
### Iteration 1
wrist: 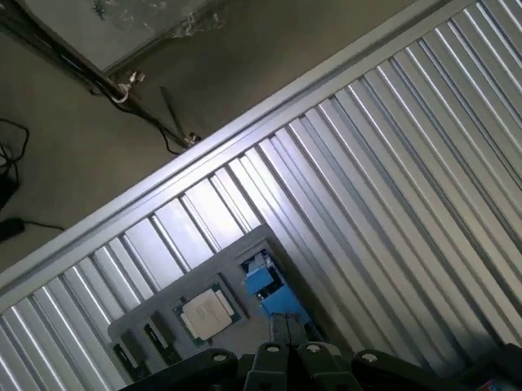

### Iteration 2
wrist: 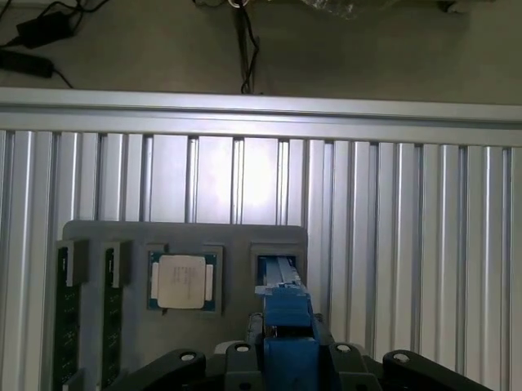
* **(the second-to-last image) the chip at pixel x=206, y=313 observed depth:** 0.324 m.
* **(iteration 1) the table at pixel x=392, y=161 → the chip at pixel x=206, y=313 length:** 0.256 m.
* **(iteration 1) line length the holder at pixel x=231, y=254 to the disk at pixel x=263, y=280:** 0.161 m.
